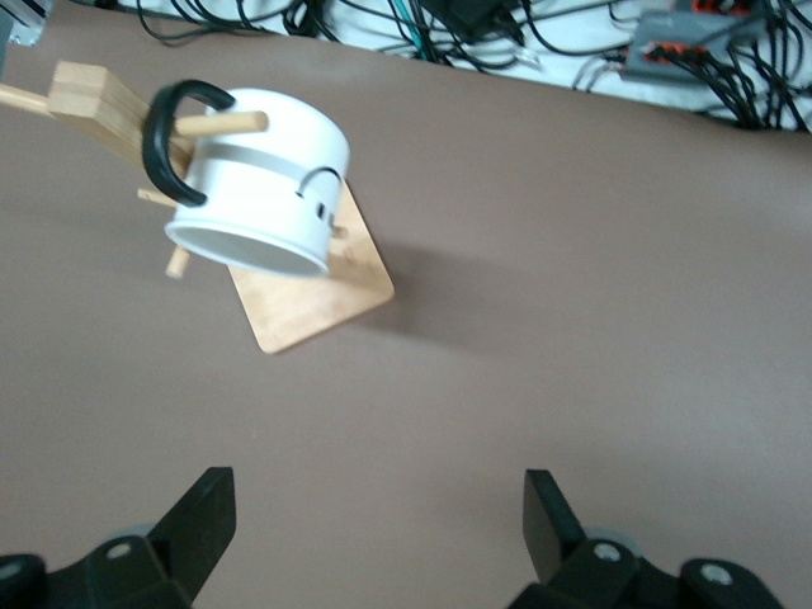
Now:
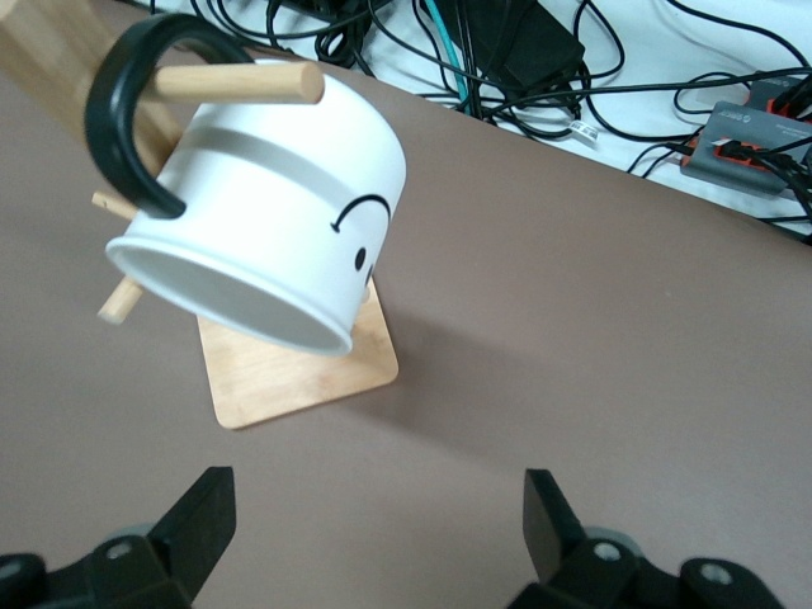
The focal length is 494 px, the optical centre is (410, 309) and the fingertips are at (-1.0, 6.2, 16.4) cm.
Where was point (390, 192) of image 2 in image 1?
[336, 162]
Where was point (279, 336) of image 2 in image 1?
[283, 270]
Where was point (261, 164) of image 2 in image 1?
[247, 162]
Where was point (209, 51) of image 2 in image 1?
[205, 98]
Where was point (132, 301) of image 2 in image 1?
[185, 261]
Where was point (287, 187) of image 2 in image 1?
[265, 174]
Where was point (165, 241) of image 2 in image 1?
[199, 220]
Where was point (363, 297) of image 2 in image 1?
[330, 235]
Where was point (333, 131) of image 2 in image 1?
[286, 133]
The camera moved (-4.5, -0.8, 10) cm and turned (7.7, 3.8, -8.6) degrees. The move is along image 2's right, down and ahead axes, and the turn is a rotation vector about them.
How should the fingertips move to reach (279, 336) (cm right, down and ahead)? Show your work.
In image 1: (283, 270)
Lens distortion: small
Corrected for the turn = (283, 270) rotated by (-7.7, -3.8, 8.6) degrees = (251, 315)
Shift in x = 251 - 279 = -28 px
Pixels from centre = 251 - 410 = -159 px
Depth = (focal length * move right - pixels from centre * move ahead) / shift = (494 * (-4.5) - (-159) * 10) / (-28) = (-2223 - (-1590)) / (-28) = -633 / (-28) = 22.6 cm
Right of the camera = (x - centre x) * depth / focal length = (279 - 410) * 22.6 / 494 = -6.0 cm
Down from the camera = (y - centre y) * depth / focal length = (336 - 309) * 22.6 / 494 = 1.2 cm
Offset = (right, down, depth) - fingertips = (-6.0, 1.2, 22.6) - (-1.0, 6.2, 16.4) = (-5.0, -5.0, 6.2) cm
If I closed now, would that point be between the fingertips? no
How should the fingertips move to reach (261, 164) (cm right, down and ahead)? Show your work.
In image 1: (247, 162)
Lens distortion: small
Corrected for the turn = (247, 162) rotated by (-7.7, -3.8, 8.6) degrees = (235, 205)
Shift in y = 205 - 164 = 41 px
Pixels from centre = 205 - 309 = -104 px
Depth = (focal length * move down - pixels from centre * move ahead) / shift = (494 * (-0.8) - (-104) * 10) / 41 = (-395.2 - (-1040)) / 41 = 644.8 / 41 = 15.7 cm
Right of the camera = (x - centre x) * depth / focal length = (261 - 410) * 15.7 / 494 = -4.7 cm
Down from the camera = (y - centre y) * depth / focal length = (164 - 309) * 15.7 / 494 = -4.6 cm
Offset = (right, down, depth) - fingertips = (-4.7, -4.6, 15.7) - (-1.0, 6.2, 16.4) = (-3.7, -10.8, -0.7) cm
If I closed now, would that point be between the fingertips? no
